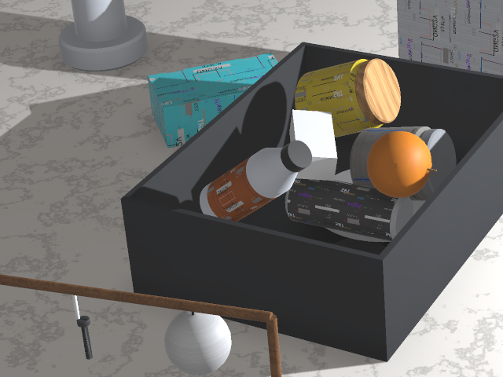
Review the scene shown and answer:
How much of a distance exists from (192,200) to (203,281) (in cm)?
14.7

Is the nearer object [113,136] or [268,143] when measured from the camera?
[268,143]

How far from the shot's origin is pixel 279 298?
5.219 feet

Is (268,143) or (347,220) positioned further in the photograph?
(268,143)

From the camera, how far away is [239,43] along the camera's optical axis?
2220 millimetres

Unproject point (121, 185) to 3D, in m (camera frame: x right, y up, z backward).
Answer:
(-0.156, 0.003, -1.901)

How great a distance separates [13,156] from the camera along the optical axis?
1.986 meters

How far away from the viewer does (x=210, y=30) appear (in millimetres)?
2266

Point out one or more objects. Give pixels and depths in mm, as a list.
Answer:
- block (317, 141): 1736 mm
- ball (197, 342): 1310 mm

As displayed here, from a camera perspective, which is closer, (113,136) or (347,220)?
(347,220)

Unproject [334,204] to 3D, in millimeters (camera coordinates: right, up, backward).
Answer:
(89, -17, -1705)

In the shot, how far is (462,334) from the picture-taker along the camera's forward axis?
1587 mm

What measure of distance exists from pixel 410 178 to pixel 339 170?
249mm

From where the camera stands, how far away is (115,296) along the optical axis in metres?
1.338

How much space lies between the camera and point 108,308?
1678mm

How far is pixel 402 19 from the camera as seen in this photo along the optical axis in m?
2.009

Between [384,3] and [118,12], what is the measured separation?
39.8cm

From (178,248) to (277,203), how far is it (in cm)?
23.3
